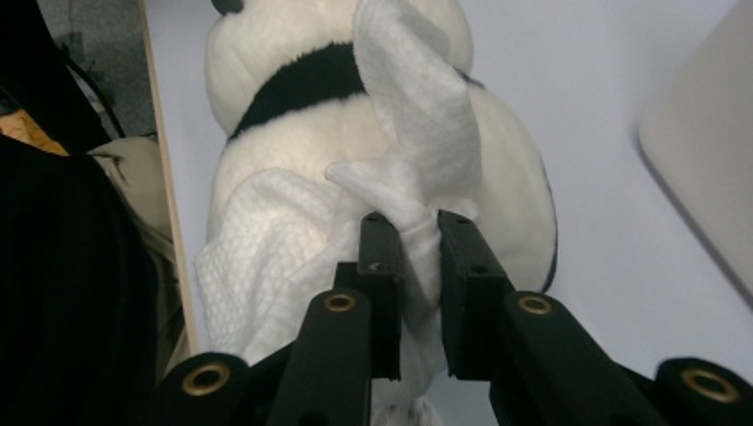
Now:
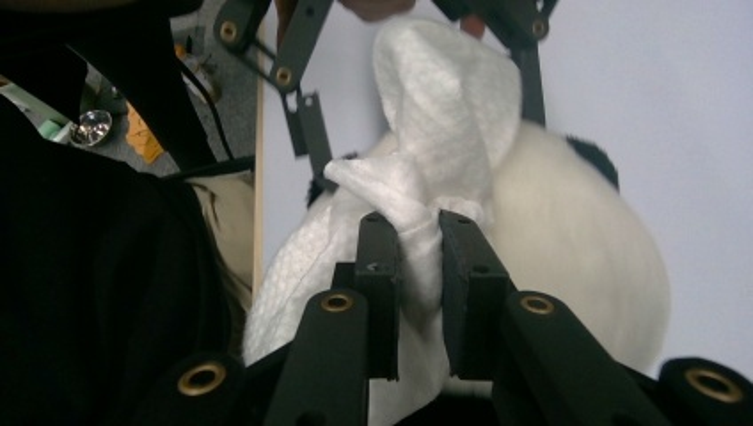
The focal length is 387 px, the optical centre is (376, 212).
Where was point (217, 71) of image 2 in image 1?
[105, 78]
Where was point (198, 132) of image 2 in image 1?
[90, 113]
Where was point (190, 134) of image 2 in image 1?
[82, 115]
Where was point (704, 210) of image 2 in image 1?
[542, 74]
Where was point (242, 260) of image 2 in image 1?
[158, 212]
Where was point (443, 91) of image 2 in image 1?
moved
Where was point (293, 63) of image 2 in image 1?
moved
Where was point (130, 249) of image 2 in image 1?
[27, 204]
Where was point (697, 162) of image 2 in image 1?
[533, 41]
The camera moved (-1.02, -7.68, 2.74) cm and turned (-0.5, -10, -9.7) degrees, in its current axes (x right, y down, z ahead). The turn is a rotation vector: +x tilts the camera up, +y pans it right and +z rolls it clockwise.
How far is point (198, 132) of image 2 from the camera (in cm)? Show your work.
Same point in image 1: (90, 113)
Lens distortion: small
With the camera's turn undone = (90, 113) rotated by (0.5, 10, 9.7) degrees = (201, 82)
Parallax in y = 82 - 132 = -50 px
Pixels from centre = 82 - 212 = -130 px
Depth = (focal length · move down - pixels from centre · move ahead) / parallax = (387 · (-7.68) - (-130) · 2.74) / (-50) = (-2972.16 - (-356.2)) / (-50) = -2615.96 / (-50) = 52.3 cm
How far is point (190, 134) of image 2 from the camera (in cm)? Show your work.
Same point in image 1: (82, 115)
Lens distortion: small
With the camera's turn undone = (82, 115) rotated by (0.5, 10, 9.7) degrees = (194, 83)
Parallax in y = 83 - 134 = -51 px
Pixels from centre = 83 - 212 = -129 px
Depth = (focal length · move down - pixels from centre · move ahead) / parallax = (387 · (-7.68) - (-129) · 2.74) / (-51) = (-2972.16 - (-353.46)) / (-51) = -2618.7 / (-51) = 51.3 cm
